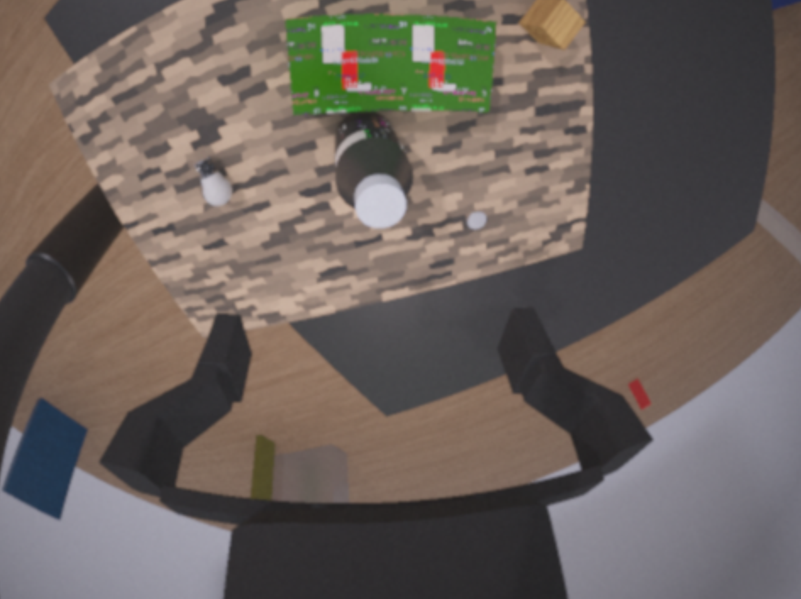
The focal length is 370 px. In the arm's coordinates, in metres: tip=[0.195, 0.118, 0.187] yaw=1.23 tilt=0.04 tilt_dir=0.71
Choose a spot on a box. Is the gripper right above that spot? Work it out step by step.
Box: pixel (390, 63)
Spot straight below the gripper: (360, 203)
Error right in the picture ≈ 0.026 m
Error up in the picture ≈ 0.072 m
Picture right, in the arm's axes = (cos(yaw), sin(yaw)) = (cos(1.23), sin(1.23)) = (0.334, 0.942)
Picture up, in the arm's axes = (-sin(yaw), cos(yaw)) = (-0.942, 0.334)
Move = error right × picture right + error up × picture up = 0.026 × (0.334, 0.942) + 0.072 × (-0.942, 0.334) = (-0.059, 0.049) m
Target = tip + move = (0.195, 0.118) + (-0.059, 0.049) = (0.136, 0.167) m
Distance to move = √((-0.059)² + 0.049²) = 0.077 m
Lined up (within 0.02 m)? 0.077 ≥ 0.02, so no
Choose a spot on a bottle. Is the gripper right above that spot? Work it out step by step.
Bottle: pixel (371, 168)
Spot straight below the gripper: (360, 203)
Error right in the picture ≈ 0.009 m
Error up in the picture ≈ 0.015 m
Picture right, in the arm's axes = (cos(yaw), sin(yaw)) = (cos(1.23), sin(1.23)) = (0.334, 0.942)
Picture up, in the arm's axes = (-sin(yaw), cos(yaw)) = (-0.942, 0.334)
Move = error right × picture right + error up × picture up = 0.009 × (0.334, 0.942) + 0.015 × (-0.942, 0.334) = (-0.011, 0.013) m
Target = tip + move = (0.195, 0.118) + (-0.011, 0.013) = (0.184, 0.131) m
Distance to move = √((-0.011)² + 0.013²) = 0.017 m
Lined up (within 0.02 m)? 0.017 < 0.02, so yes
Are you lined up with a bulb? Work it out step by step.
Bulb: pixel (212, 181)
Spot straight below the gripper: (360, 203)
Error right in the picture ≈ -0.124 m
Error up in the picture ≈ -0.026 m, after correcting for the viewing angle (in raw pixels, the point is above the landing spot)
Picture right, in the arm's axes = (cos(yaw), sin(yaw)) = (cos(1.23), sin(1.23)) = (0.334, 0.942)
Picture up, in the arm's axes = (-sin(yaw), cos(yaw)) = (-0.942, 0.334)
Move = error right × picture right + error up × picture up = -0.124 × (0.334, 0.942) + (-0.026) × (-0.942, 0.334) = (-0.017, -0.125) m
Target = tip + move = (0.195, 0.118) + (-0.017, -0.125) = (0.178, -0.007) m
Distance to move = √((-0.017)² + (-0.125)²) = 0.126 m
Lined up (within 0.02 m)? 0.126 ≥ 0.02, so no
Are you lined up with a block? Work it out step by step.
Block: pixel (552, 22)
Spot straight below the gripper: (360, 203)
Error right in the picture ≈ 0.155 m
Error up in the picture ≈ 0.116 m
Picture right, in the arm's axes = (cos(yaw), sin(yaw)) = (cos(1.23), sin(1.23)) = (0.334, 0.942)
Picture up, in the arm's axes = (-sin(yaw), cos(yaw)) = (-0.942, 0.334)
Move = error right × picture right + error up × picture up = 0.155 × (0.334, 0.942) + 0.116 × (-0.942, 0.334) = (-0.058, 0.185) m
Target = tip + move = (0.195, 0.118) + (-0.058, 0.185) = (0.137, 0.303) m
Distance to move = √((-0.058)² + 0.185²) = 0.194 m
Lined up (within 0.02 m)? 0.194 ≥ 0.02, so no
